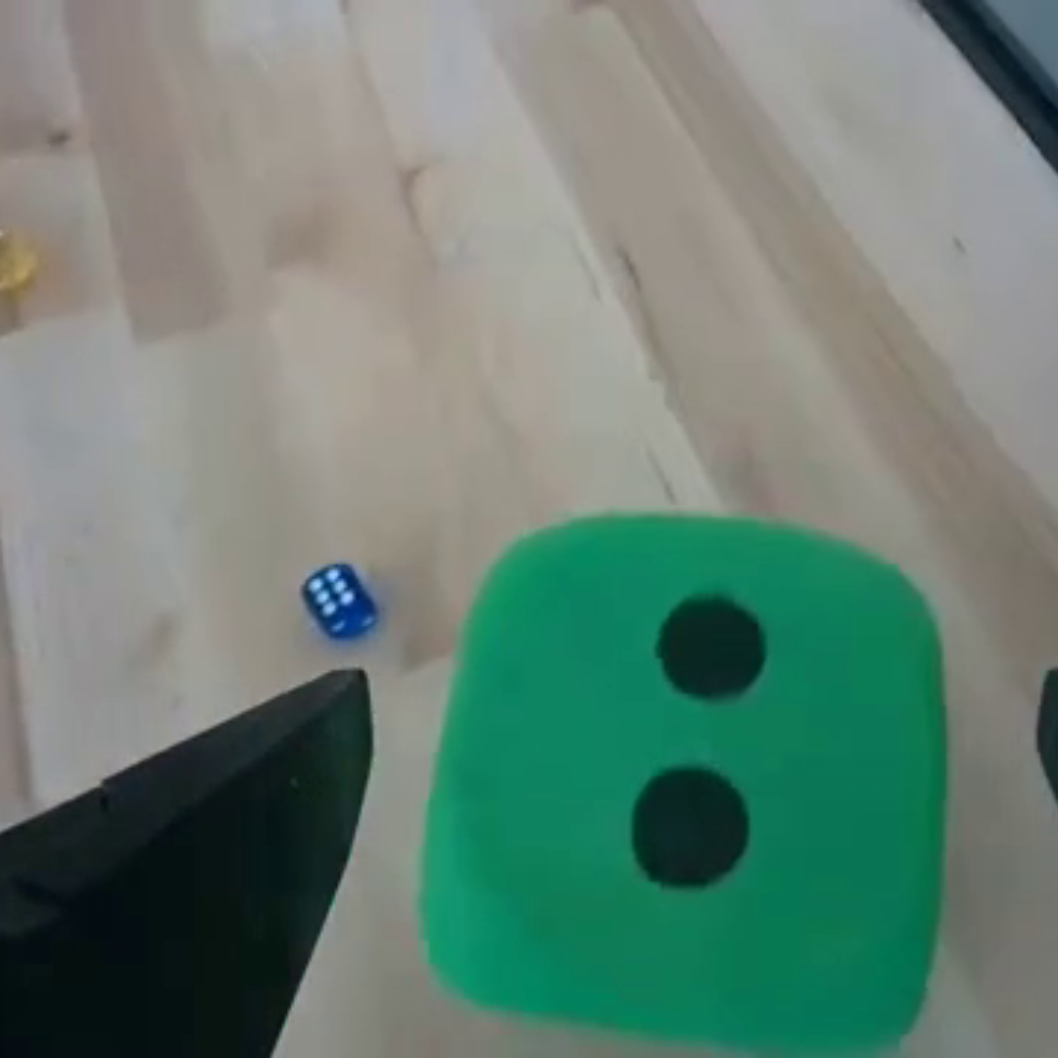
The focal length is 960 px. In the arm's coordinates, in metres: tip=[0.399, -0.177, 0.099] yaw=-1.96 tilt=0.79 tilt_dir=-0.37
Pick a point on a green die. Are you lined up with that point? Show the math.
Green die: at (686, 850)
Spot straight below the gripper: (700, 766)
Gap right in the image ≈ -0.002 m
Gap up in the image ≈ -0.013 m
Image right, in the arm's axes = (cos(yaw), sin(yaw)) = (cos(-1.96), sin(-1.96)) = (-0.379, -0.925)
Image up, in the arm's axes = (-sin(yaw), cos(yaw)) = (0.925, -0.379)
Move = gap right · image right + gap up · image up = -0.002 · (-0.379, -0.925) + (-0.013) · (0.925, -0.379) = (-0.011, 0.007) m
Goal = tip + move = (0.399, -0.177) + (-0.011, 0.007) = (0.388, -0.170) m
Distance to move = √((-0.011)² + 0.007²) = 0.013 m
Lined up (within 0.02 m)? 0.013 < 0.02, so yes
